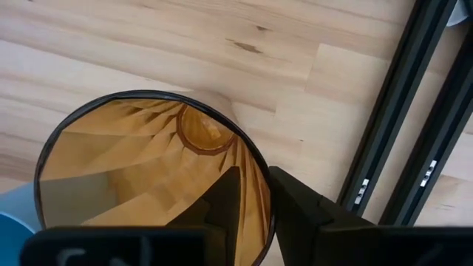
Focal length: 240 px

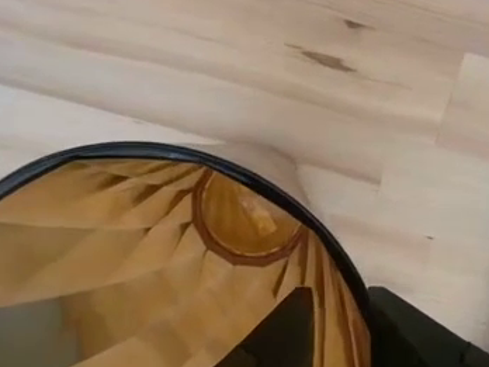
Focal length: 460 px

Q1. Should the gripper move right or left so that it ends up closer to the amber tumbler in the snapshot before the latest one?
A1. Left

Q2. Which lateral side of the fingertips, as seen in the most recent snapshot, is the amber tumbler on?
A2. Left

